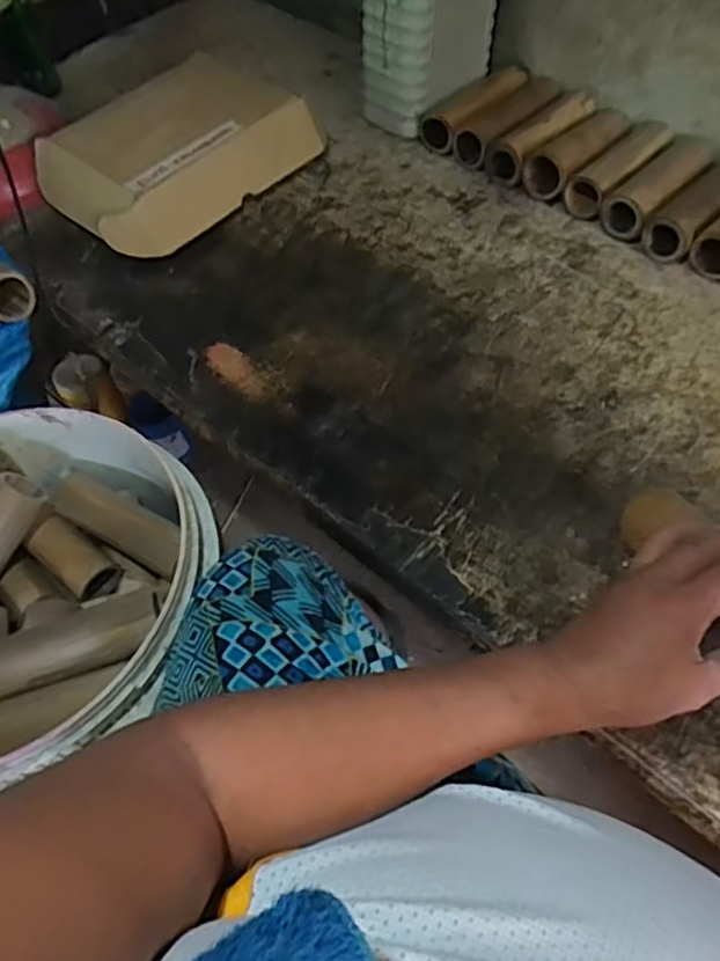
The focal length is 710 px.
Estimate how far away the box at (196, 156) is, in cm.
87.5
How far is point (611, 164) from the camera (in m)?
0.855
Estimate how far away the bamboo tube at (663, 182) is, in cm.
84.9
